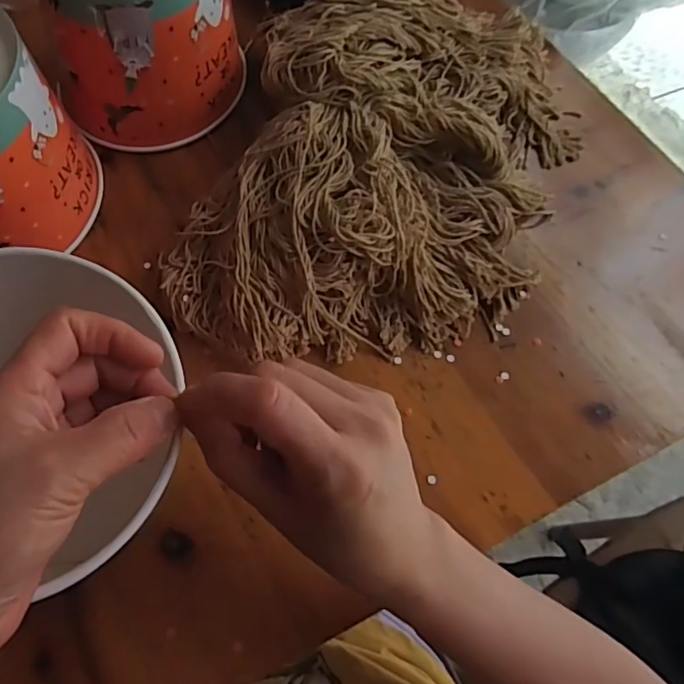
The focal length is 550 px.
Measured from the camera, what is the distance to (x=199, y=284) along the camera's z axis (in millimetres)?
371

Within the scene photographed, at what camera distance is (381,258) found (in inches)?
14.41

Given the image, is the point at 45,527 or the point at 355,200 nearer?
the point at 45,527

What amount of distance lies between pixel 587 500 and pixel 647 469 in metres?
0.120

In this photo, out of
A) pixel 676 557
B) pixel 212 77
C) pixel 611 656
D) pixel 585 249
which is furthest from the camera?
pixel 676 557

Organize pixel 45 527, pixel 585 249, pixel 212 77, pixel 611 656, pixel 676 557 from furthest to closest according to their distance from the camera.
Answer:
pixel 676 557, pixel 585 249, pixel 212 77, pixel 611 656, pixel 45 527

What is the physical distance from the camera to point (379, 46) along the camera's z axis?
404 mm

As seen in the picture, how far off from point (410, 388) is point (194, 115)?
0.268 meters

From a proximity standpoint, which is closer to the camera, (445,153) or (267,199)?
(267,199)

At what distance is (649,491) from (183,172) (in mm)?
1072

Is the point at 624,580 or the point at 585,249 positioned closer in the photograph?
the point at 585,249

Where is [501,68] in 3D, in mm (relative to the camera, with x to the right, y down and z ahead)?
(118, -217, 458)

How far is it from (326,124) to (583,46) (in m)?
0.849

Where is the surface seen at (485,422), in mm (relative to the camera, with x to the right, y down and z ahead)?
(88, 52, 396)

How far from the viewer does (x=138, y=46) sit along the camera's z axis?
34.4cm

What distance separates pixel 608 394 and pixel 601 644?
16.4 centimetres

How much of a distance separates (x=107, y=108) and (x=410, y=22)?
240 mm

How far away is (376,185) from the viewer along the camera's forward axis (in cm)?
36.6

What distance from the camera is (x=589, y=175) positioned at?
0.480 m

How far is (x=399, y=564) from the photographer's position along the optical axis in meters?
0.247

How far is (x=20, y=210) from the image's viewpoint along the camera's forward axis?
1.055 ft

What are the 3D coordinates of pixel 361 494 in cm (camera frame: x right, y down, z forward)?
(0.4, 5.6, 21.1)

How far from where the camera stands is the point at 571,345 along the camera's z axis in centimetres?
42.3
